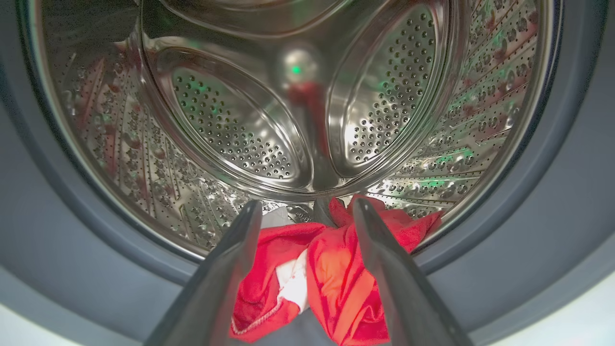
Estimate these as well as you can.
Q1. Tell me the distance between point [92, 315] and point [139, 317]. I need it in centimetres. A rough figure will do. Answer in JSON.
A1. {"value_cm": 3}

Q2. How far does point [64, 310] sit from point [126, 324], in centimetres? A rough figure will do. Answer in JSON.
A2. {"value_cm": 4}

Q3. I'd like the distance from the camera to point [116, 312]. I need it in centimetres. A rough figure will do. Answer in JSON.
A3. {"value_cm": 15}

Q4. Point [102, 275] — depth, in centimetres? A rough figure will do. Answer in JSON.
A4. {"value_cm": 16}

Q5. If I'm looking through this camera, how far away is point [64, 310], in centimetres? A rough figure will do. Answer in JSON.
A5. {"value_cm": 13}

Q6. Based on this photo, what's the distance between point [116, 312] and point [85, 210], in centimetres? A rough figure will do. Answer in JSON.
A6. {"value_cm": 8}

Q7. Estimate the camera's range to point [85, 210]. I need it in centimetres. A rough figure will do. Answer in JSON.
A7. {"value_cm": 17}

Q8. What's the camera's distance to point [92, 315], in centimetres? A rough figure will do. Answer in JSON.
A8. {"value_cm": 14}

